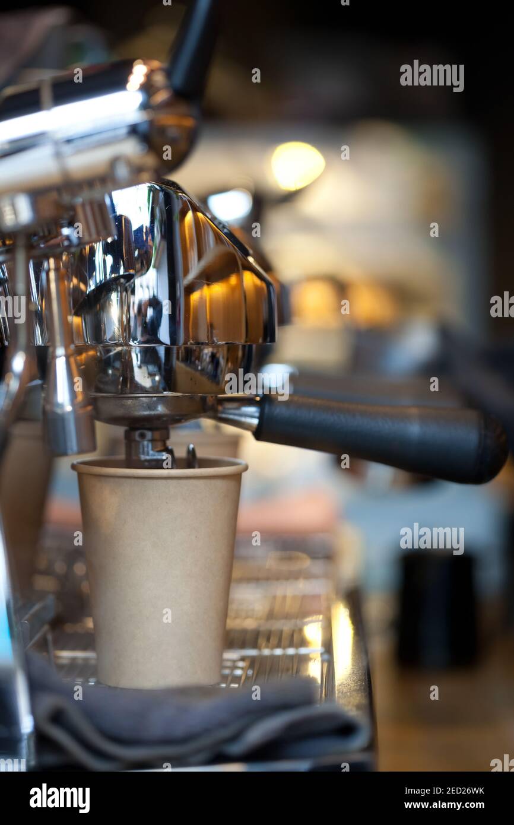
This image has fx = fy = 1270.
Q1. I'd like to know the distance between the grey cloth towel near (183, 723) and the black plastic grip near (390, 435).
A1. 18.1 centimeters

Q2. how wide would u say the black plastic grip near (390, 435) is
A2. 2.8 centimeters

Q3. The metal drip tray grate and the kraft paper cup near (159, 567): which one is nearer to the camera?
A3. The kraft paper cup

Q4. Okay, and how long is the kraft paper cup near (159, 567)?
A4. 10.9 centimeters

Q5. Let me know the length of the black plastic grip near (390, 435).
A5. 12.9 centimeters

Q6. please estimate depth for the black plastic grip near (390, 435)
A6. 65.8 centimeters

